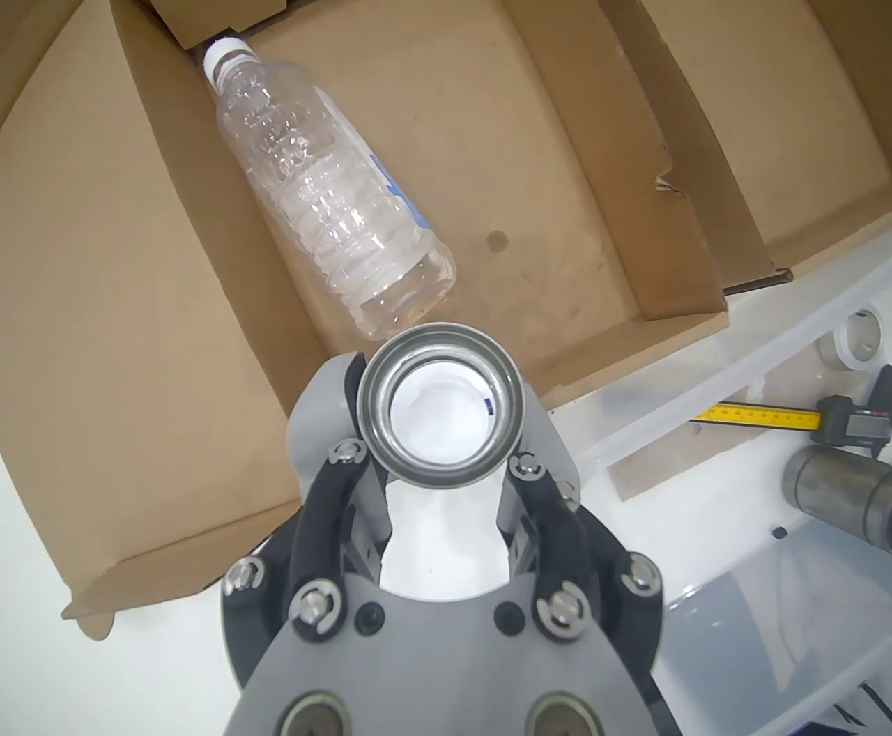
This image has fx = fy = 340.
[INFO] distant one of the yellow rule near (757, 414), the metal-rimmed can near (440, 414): The yellow rule.
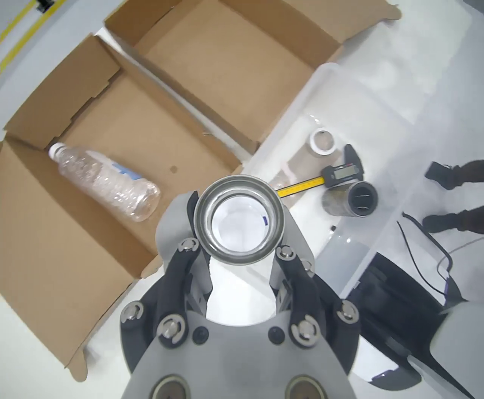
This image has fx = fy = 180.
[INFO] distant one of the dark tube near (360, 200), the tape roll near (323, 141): The tape roll.
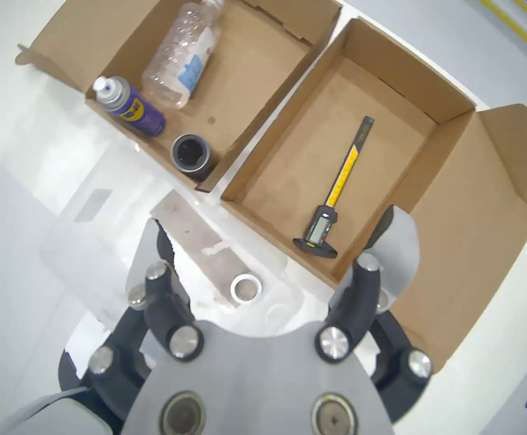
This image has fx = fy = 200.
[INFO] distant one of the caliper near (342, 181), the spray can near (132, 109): The caliper.
